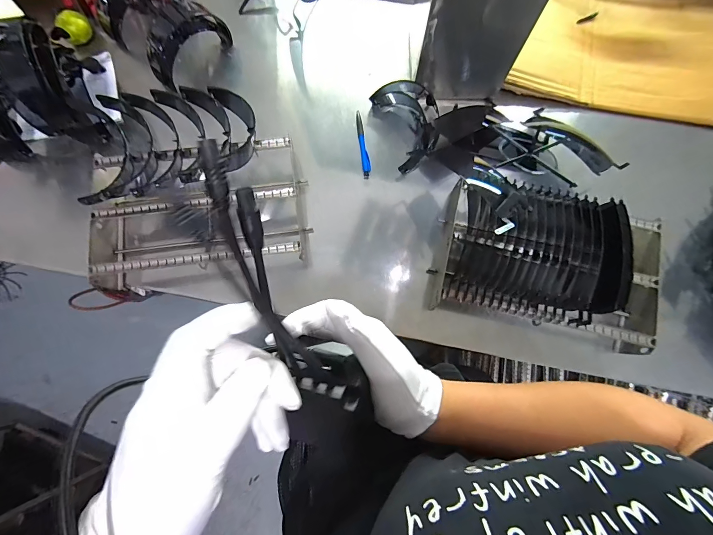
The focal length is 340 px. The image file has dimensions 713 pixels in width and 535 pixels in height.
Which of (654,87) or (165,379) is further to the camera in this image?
(654,87)

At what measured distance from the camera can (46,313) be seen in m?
1.305

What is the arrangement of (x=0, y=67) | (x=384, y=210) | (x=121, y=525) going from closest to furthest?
(x=121, y=525), (x=0, y=67), (x=384, y=210)

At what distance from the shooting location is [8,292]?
132.1 centimetres

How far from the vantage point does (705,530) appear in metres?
0.150

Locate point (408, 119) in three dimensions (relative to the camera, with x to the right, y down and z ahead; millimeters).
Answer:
(94, -266, 606)

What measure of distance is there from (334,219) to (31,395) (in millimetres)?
1294

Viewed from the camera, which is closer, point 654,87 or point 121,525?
point 121,525

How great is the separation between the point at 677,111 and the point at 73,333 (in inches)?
74.43

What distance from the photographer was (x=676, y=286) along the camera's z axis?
0.592 metres

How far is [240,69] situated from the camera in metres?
0.669

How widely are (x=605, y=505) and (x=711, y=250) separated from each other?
0.602 m

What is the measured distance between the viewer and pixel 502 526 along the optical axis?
162 millimetres

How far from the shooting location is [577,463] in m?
0.189

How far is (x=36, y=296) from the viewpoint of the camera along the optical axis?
1309 millimetres

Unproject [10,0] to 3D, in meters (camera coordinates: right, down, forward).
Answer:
(-0.590, -0.455, 0.574)

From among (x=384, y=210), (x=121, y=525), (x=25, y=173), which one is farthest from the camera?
(x=384, y=210)

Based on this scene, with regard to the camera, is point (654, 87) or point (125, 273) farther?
point (654, 87)

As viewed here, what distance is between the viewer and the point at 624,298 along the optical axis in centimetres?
41.5

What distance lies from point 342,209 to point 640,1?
856 millimetres

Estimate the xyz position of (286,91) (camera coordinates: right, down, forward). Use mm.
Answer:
(-208, -525, 1007)

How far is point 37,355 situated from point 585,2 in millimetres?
1944

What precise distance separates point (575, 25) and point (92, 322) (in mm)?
1721
